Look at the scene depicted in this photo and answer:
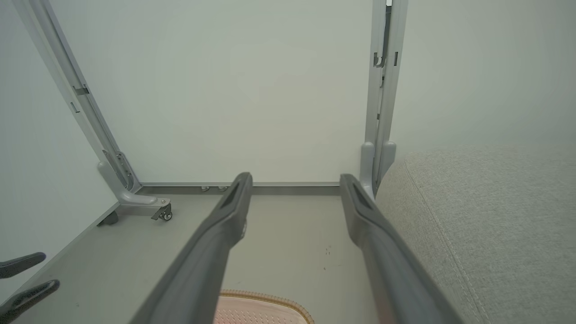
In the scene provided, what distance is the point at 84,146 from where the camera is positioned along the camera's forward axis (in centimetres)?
73.3

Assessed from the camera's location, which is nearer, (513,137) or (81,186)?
(513,137)

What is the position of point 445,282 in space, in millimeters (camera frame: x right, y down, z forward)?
(180, 138, 243)

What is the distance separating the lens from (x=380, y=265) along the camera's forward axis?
0.220 feet

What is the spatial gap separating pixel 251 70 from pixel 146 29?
0.338 meters

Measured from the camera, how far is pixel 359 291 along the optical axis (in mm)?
544

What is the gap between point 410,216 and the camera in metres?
0.346

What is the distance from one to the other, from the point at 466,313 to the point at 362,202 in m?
0.231

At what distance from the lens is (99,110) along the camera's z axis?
2.664 feet

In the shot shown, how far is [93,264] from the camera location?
71.4 centimetres

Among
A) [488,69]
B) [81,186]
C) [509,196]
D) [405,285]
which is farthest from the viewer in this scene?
[81,186]

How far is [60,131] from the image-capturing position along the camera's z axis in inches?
25.93

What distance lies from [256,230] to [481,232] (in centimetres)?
62.6

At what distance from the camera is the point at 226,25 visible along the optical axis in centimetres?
61.3

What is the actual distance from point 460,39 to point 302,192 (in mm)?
690

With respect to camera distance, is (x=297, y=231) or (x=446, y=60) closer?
(x=446, y=60)

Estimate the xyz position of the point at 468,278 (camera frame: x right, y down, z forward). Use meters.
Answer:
(0.195, 0.126, 0.228)
